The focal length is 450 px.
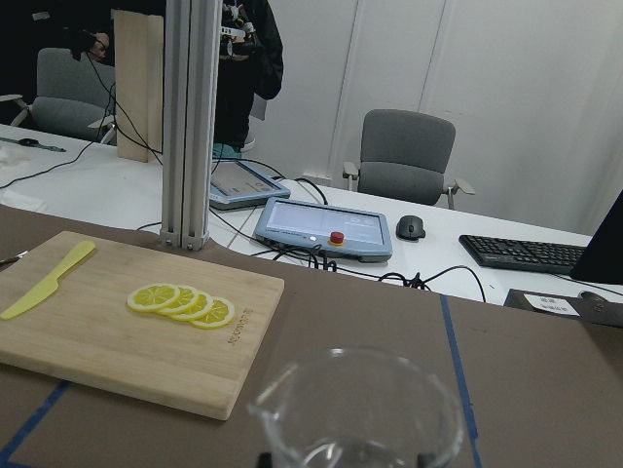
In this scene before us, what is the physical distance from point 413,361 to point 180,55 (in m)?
0.47

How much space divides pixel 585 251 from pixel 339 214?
1.776ft

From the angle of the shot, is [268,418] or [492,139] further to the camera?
[492,139]

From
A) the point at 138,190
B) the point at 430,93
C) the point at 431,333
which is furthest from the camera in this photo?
the point at 430,93

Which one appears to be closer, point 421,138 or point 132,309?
point 132,309

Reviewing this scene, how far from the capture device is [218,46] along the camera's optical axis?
1.872ft

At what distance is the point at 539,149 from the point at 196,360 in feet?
8.09

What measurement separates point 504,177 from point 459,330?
2152 millimetres

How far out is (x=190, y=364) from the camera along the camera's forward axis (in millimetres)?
451

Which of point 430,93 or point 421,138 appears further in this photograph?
point 430,93

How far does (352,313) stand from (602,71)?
7.689 feet

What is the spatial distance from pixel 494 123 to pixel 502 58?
1.074 feet

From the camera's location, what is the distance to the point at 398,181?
210.3 cm

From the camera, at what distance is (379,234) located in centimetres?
103.2

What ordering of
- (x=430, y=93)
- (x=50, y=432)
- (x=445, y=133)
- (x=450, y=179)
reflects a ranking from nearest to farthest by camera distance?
(x=50, y=432) → (x=445, y=133) → (x=430, y=93) → (x=450, y=179)

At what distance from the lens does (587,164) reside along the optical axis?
230.8 cm

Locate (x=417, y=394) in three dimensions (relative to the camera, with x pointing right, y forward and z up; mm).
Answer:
(111, 479, -172)

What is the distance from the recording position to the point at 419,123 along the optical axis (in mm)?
2084

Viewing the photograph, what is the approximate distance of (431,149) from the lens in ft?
6.99

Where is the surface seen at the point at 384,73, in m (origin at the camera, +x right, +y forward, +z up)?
(0.374, 2.360, 0.832)

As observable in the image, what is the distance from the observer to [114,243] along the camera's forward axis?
636mm

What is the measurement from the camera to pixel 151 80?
1.24m

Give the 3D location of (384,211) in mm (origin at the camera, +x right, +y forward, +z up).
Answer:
(200, 1245, 59)
